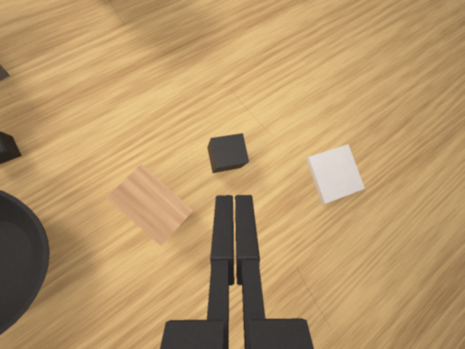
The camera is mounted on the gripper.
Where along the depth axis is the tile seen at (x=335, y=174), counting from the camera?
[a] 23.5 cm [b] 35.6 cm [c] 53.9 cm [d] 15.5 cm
a
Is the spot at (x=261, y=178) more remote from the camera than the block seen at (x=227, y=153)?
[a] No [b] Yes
b
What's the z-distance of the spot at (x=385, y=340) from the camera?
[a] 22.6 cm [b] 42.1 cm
a
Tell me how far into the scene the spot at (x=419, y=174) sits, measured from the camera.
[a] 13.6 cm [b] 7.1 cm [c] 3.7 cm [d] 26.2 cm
d
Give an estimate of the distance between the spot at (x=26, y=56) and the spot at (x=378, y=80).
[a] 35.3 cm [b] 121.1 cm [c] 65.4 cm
a
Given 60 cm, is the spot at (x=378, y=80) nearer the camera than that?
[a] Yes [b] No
a
